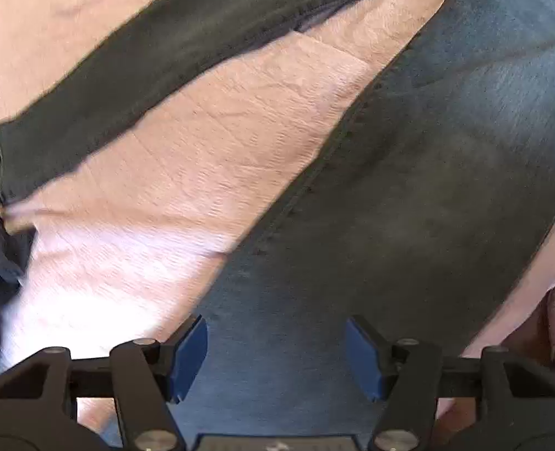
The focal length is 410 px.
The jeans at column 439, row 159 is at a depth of 29.2 cm.
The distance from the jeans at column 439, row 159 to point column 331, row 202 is 9.0 cm.
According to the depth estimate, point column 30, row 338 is 34.0 cm from the camera.
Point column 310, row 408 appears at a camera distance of 24.8 cm.
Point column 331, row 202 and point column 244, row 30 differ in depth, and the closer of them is point column 331, row 202.
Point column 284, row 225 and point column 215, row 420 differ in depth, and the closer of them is point column 215, row 420.
